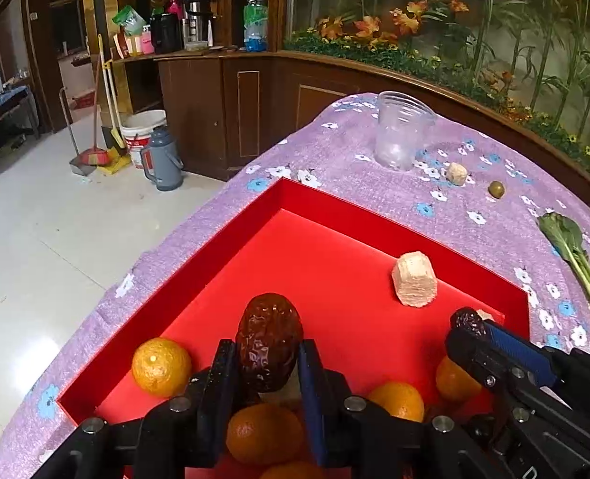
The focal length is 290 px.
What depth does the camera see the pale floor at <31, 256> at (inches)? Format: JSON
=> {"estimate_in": 43.8}
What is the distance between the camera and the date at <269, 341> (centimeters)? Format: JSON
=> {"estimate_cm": 10.8}
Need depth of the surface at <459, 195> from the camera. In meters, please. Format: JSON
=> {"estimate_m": 0.331}
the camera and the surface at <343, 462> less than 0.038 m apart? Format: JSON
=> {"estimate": false}
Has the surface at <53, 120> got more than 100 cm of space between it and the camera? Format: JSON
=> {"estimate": true}
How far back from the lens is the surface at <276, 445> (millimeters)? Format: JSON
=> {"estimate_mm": 103}
